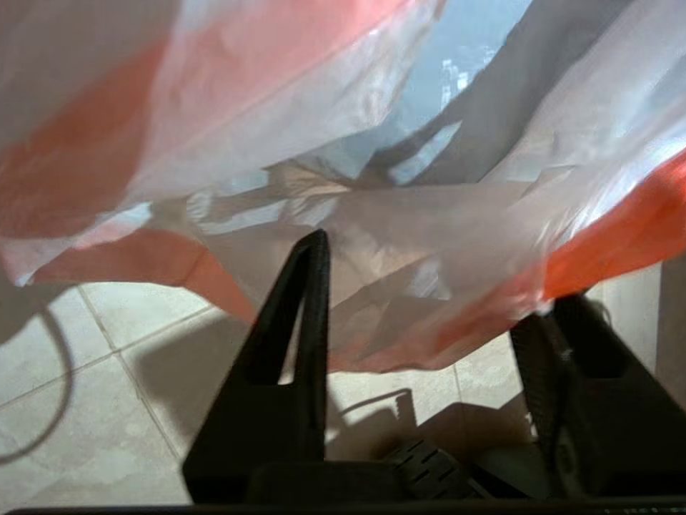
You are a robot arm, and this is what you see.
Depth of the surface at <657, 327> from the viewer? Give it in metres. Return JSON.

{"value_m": 0.823}

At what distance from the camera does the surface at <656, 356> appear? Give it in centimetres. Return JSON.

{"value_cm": 85.2}

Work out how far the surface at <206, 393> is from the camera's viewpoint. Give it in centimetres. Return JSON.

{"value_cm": 40.7}

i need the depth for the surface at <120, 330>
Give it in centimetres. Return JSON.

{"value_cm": 36.0}

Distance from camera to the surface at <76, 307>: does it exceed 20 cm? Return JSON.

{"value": true}

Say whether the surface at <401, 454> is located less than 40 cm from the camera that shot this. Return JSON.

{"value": false}

